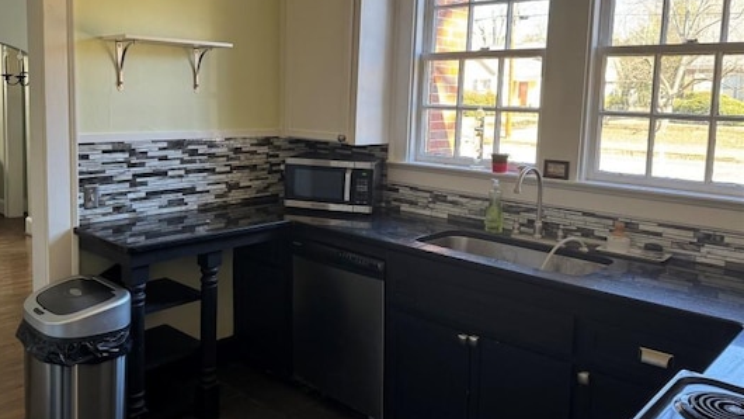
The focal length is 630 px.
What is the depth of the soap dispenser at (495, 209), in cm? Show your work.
Endpoints: (495, 178), (493, 233)
True span ≈ 25.8 cm
Span in the image = √((495 − 493)² + (233 − 178)²) = 55 px
Distance from the camera = focal length × true span / span in the image = 630 × 25.8 / 55 = 295.5 cm
